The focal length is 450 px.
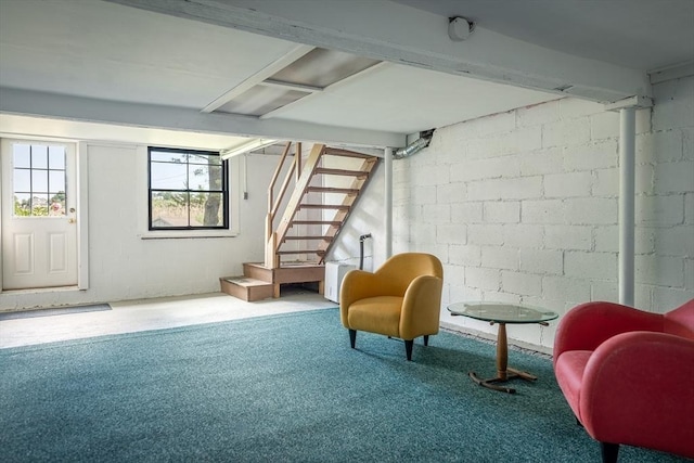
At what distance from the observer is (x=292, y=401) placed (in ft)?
9.02

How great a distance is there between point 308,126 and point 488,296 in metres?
2.45

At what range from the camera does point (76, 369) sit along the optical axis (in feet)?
11.1

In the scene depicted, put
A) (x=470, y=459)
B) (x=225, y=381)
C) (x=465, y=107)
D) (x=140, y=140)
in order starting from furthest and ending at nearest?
1. (x=140, y=140)
2. (x=465, y=107)
3. (x=225, y=381)
4. (x=470, y=459)

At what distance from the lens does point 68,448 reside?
7.22ft

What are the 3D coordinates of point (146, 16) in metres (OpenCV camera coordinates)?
(-0.96, -1.03, 2.18)

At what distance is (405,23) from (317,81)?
129 centimetres

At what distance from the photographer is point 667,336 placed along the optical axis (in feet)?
5.86

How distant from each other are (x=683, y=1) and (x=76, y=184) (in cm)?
653

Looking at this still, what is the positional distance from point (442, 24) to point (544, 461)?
6.92ft

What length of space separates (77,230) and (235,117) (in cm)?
334

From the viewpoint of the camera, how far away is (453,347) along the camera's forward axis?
12.9 ft

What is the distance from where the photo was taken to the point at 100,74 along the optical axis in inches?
119

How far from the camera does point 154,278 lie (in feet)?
21.6

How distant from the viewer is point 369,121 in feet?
15.0

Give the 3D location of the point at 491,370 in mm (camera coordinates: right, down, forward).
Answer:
(1055, 1012, 3312)

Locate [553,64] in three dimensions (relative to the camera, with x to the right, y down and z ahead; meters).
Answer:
(1.19, -0.96, 2.62)

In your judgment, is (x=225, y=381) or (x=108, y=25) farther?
(x=225, y=381)

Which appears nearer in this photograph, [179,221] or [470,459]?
[470,459]

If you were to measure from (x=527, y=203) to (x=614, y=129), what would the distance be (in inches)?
34.7

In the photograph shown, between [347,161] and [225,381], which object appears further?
[347,161]

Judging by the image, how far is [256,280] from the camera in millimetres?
6719

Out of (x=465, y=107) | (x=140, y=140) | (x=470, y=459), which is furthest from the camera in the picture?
(x=140, y=140)
